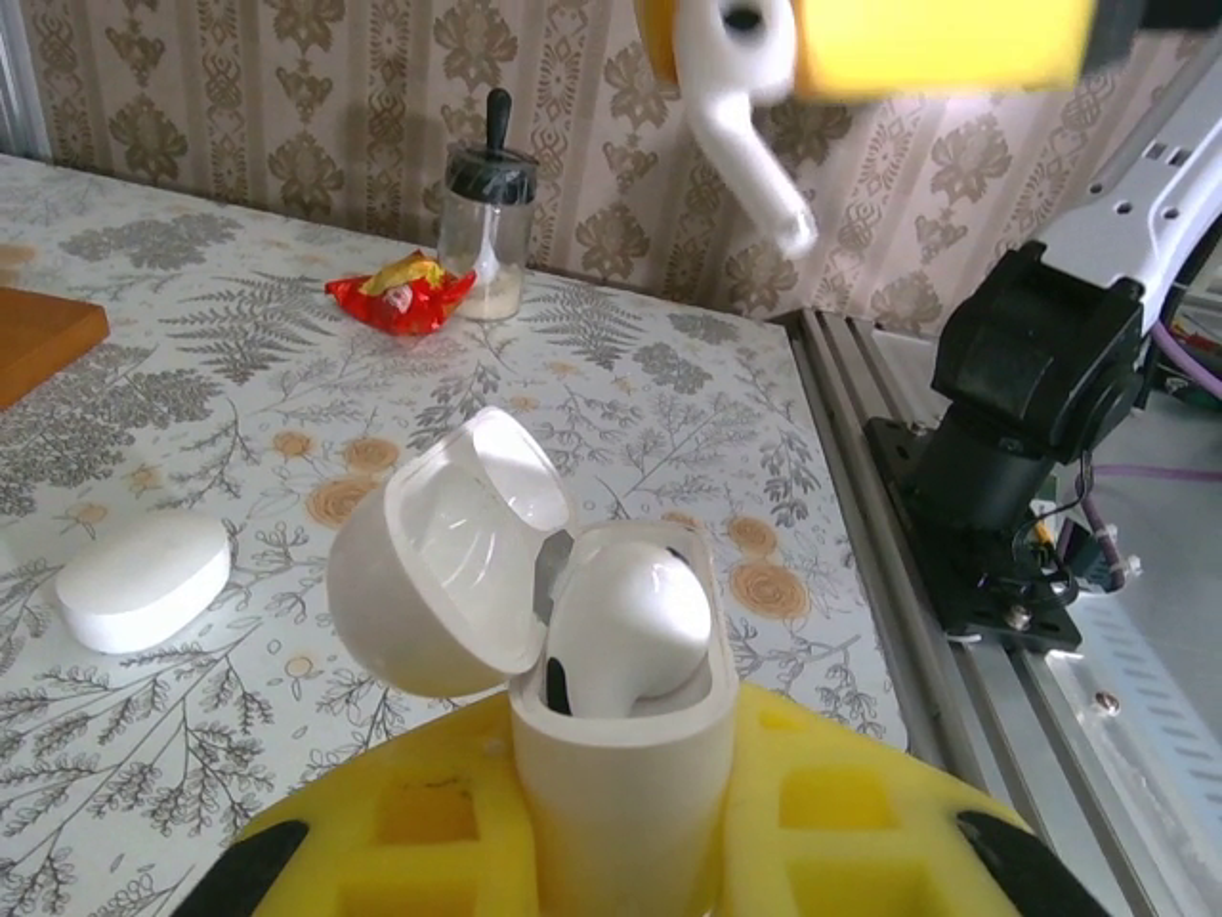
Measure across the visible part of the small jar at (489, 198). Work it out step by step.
Physical size ≈ 15.1 cm
Edges: (477, 320), (500, 90)
Size in the image = sqrt((500 - 477)^2 + (320 - 90)^2) = 231 px
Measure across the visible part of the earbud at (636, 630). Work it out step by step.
Physical size ≈ 1.5 cm
Edges: (548, 630), (711, 630)
Size in the image = 711 - 548 = 163 px
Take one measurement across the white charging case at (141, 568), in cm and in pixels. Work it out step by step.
Physical size ≈ 4.4 cm
Edges: (122, 529), (174, 633)
Size in the image = sqrt((174 - 122)^2 + (633 - 529)^2) = 116 px
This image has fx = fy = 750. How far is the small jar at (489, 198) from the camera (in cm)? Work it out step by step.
Depth = focal length * physical size / size in the image = 750 * 15.1 / 231 = 49.0 cm
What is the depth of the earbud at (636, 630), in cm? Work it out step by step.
Depth = focal length * physical size / size in the image = 750 * 1.5 / 163 = 6.9 cm
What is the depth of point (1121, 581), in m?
0.425
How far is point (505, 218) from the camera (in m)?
0.497
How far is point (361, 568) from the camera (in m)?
0.062
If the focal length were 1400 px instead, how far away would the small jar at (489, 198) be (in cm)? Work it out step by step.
Depth = focal length * physical size / size in the image = 1400 * 15.1 / 231 = 91.5 cm
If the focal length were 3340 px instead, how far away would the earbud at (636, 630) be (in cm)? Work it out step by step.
Depth = focal length * physical size / size in the image = 3340 * 1.5 / 163 = 30.7 cm
